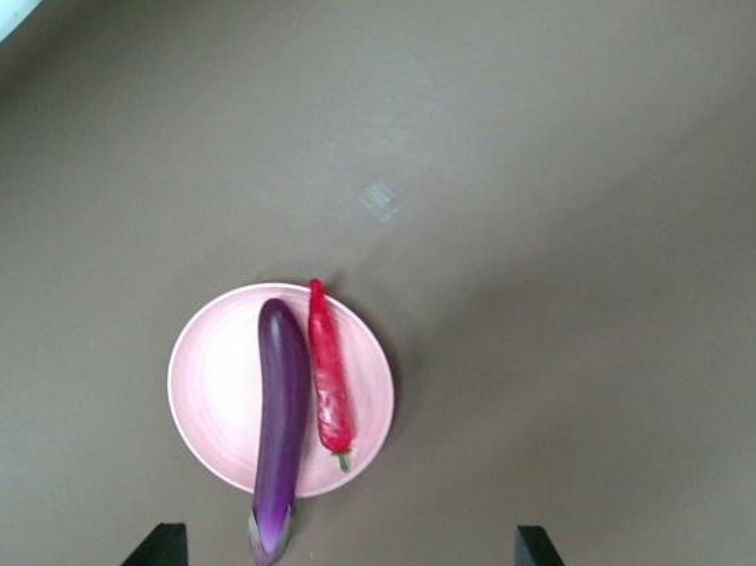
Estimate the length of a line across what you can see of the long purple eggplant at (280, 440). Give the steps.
Real span ≈ 22.1 cm
Endpoints: (274, 561), (287, 306)
Span in the image = √((287 - 274)² + (561 - 306)²) = 255 px
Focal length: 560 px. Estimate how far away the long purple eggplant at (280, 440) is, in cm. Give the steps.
Distance = focal length · real span / span in the image = 560 · 22.1 / 255 = 48.5 cm
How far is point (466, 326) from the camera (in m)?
0.48
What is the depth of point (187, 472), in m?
0.53
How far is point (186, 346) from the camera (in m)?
0.48
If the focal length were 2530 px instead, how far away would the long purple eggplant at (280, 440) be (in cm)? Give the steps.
Distance = focal length · real span / span in the image = 2530 · 22.1 / 255 = 219.3 cm
